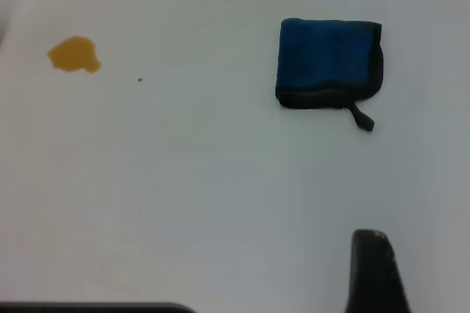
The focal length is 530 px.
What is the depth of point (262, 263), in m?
0.478
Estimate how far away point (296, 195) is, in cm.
51.1
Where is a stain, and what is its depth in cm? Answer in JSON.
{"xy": [75, 55], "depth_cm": 61.6}
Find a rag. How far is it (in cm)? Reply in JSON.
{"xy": [329, 65], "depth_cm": 56.5}
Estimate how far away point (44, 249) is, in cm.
49.6
